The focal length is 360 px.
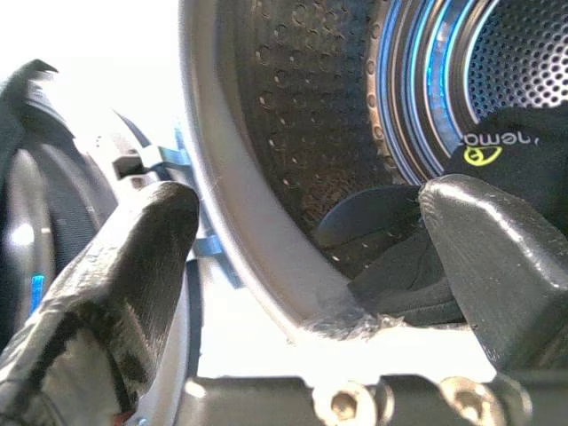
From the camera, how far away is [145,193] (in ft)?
0.266

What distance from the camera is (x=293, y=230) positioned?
328 millimetres

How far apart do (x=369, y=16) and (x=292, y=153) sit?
314mm

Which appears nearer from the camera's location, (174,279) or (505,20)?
(174,279)

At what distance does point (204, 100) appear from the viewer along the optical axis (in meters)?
0.293

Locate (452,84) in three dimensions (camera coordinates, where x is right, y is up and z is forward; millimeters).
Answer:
(301, 224, 644)

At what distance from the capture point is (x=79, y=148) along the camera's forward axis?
287 millimetres

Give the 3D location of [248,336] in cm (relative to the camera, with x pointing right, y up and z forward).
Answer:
(-2.5, -9.0, 25.3)

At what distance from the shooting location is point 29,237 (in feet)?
0.880

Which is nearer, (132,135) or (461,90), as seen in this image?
(132,135)

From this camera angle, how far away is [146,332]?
0.068 meters

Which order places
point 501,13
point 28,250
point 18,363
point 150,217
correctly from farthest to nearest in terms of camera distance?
point 501,13, point 28,250, point 150,217, point 18,363

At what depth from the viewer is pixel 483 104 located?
0.635 metres

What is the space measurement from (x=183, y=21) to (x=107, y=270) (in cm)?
26.1

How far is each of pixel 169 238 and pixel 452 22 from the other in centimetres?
70.5

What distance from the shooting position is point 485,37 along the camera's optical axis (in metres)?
0.610

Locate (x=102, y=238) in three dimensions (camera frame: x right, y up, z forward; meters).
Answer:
(-0.034, -0.005, 0.066)

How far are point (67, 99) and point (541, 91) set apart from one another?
0.696 meters

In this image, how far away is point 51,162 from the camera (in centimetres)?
28.6

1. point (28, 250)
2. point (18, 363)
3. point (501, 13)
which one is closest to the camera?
point (18, 363)

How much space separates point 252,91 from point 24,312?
0.890 feet

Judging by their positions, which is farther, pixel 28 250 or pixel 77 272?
pixel 28 250

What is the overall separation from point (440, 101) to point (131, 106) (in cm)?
55.2
